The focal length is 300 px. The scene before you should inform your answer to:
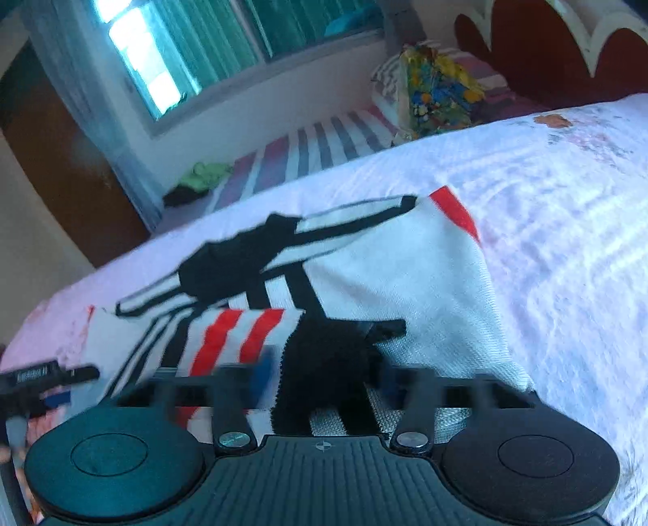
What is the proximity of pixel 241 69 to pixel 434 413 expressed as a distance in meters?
2.019

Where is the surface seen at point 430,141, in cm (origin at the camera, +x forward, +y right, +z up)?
(38.2, 15.9, 20.3)

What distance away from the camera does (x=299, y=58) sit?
1412mm

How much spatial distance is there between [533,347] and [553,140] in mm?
317

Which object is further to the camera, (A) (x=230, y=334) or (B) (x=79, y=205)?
(B) (x=79, y=205)

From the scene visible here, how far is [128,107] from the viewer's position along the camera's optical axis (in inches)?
56.79

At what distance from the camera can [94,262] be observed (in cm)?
217.4

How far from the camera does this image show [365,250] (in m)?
0.244

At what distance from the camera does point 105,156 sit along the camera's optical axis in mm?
1489

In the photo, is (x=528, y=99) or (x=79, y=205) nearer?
(x=528, y=99)

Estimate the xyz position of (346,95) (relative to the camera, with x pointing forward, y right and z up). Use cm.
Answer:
(155.2, 15.5, 111.0)

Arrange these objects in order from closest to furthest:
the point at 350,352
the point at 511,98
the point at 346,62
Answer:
1. the point at 350,352
2. the point at 511,98
3. the point at 346,62

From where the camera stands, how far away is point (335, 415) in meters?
0.134

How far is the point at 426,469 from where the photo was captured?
0.047 m

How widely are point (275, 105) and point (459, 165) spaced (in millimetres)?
1622

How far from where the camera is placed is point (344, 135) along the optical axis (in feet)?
4.322

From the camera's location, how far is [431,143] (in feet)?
1.231

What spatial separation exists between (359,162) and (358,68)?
151.1cm

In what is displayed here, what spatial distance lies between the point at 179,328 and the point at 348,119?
5.136 feet

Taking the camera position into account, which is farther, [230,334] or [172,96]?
[172,96]

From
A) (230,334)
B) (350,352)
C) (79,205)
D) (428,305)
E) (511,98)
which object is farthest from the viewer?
(79,205)

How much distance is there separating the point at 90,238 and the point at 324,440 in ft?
9.258

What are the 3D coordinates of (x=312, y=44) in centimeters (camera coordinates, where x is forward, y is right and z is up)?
(138.6, -5.3, 141.3)
